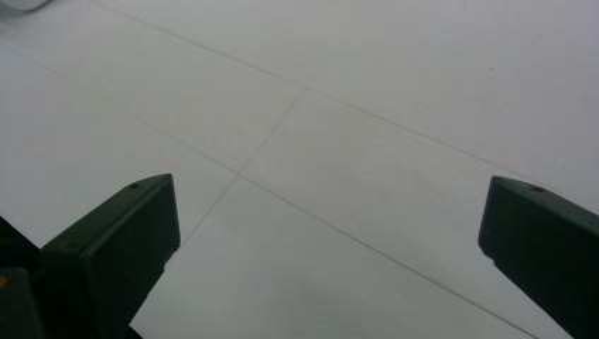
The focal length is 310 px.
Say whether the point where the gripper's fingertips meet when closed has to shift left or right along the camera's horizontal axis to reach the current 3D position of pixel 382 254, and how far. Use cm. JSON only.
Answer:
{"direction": "right", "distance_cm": 4.1}

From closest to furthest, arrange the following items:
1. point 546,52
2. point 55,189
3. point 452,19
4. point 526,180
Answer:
point 526,180
point 55,189
point 546,52
point 452,19

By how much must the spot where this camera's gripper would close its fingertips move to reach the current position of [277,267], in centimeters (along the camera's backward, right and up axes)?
(-7.2, -2.2, -5.3)

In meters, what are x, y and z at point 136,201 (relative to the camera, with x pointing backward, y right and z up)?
(-0.072, -0.038, -0.008)

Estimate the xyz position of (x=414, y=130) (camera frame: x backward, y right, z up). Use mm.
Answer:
(-225, 85, 28)

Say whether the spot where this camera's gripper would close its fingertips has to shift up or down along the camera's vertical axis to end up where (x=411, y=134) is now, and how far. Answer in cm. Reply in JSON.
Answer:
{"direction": "up", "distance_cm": 3.1}

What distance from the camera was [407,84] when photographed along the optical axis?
0.811 feet

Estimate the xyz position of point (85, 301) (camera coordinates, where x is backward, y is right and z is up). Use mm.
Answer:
(-56, -39, -24)

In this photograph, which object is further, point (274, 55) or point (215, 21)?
point (215, 21)

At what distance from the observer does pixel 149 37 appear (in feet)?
0.978

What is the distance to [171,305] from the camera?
0.177 m

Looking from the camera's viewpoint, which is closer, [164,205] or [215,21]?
[164,205]

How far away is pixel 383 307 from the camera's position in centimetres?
17.0

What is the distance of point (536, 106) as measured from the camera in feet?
0.748

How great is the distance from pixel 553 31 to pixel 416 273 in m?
0.252

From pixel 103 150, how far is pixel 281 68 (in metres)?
0.156

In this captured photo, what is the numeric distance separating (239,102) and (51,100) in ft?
0.547

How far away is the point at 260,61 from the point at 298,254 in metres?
0.173

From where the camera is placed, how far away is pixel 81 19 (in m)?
0.320

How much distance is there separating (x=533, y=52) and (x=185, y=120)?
293mm

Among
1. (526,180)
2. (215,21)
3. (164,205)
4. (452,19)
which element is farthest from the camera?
(215,21)

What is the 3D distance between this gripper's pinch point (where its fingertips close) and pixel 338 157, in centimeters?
10.9

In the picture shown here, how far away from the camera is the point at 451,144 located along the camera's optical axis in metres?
0.217

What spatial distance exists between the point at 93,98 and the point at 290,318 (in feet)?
0.796

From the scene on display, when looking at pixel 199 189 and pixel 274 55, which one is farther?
pixel 274 55

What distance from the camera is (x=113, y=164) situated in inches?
8.98

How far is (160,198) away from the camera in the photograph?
0.264 feet
